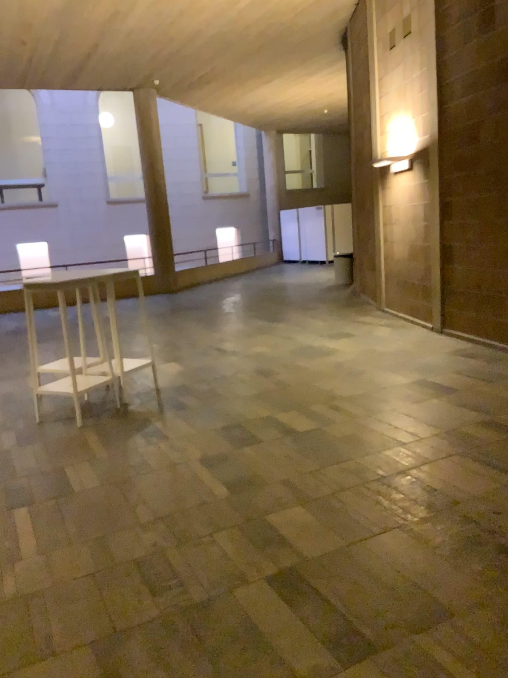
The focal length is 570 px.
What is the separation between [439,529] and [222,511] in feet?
3.56

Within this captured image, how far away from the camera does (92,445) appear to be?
406 cm

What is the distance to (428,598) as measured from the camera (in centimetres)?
219

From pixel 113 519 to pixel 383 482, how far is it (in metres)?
1.48

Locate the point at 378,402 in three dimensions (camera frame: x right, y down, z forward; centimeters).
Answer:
(100, 56, 450)

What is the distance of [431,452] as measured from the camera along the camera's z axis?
3500 millimetres

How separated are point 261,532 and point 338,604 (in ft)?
2.07

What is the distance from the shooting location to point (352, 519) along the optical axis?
282 centimetres

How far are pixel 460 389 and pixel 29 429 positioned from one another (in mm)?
3493

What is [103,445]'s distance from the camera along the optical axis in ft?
13.3

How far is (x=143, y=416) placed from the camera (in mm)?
4617

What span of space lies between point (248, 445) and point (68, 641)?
190 cm

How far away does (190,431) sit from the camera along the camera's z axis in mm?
4195

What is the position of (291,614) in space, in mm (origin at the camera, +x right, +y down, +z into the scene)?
(146, 1077, 2160)

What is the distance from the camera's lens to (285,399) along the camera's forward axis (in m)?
4.75

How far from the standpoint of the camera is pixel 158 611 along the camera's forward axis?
2240 millimetres

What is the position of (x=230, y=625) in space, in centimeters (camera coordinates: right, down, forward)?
(-9, 110, 213)

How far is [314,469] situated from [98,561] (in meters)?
1.37
